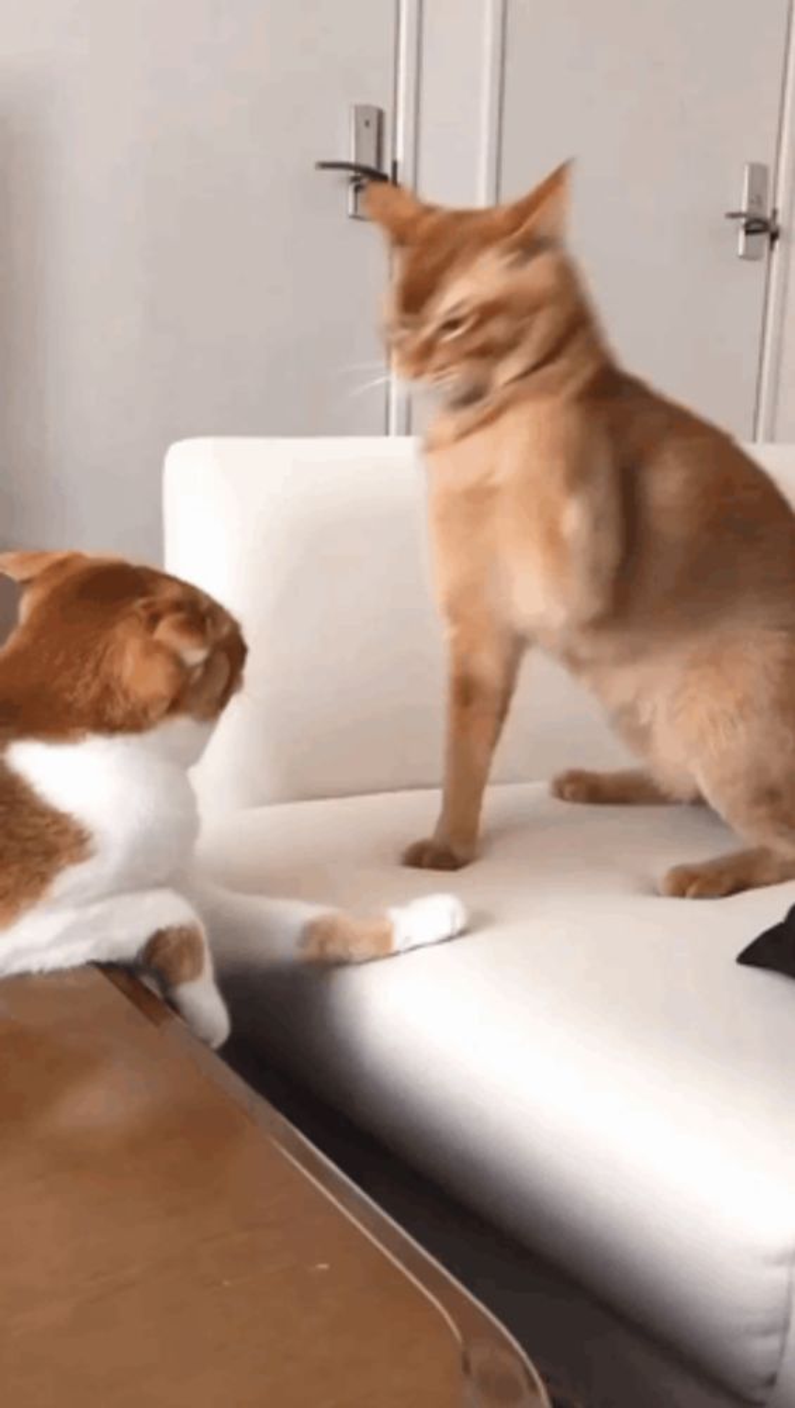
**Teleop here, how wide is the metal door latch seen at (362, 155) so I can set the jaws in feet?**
Approx. 0.4 ft.

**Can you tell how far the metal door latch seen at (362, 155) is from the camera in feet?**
Approx. 9.9 ft.

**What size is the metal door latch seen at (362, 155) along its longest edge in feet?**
Approx. 0.5 ft.

